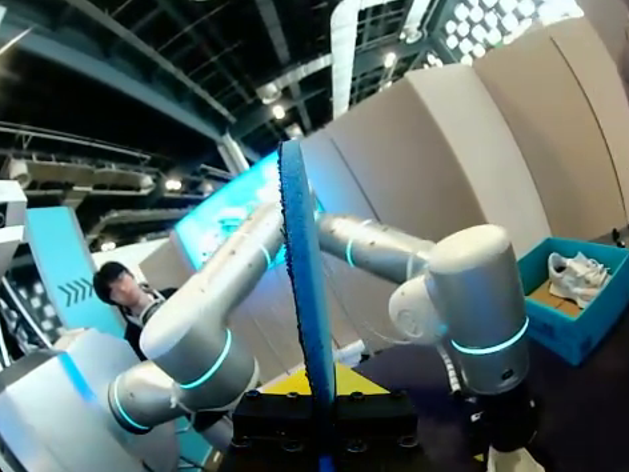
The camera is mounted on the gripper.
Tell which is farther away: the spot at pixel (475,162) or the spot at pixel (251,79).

The spot at pixel (251,79)

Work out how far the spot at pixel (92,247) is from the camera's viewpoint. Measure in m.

4.63 m

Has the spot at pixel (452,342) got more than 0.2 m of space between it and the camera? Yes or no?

Yes

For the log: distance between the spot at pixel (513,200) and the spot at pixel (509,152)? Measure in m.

0.38 m

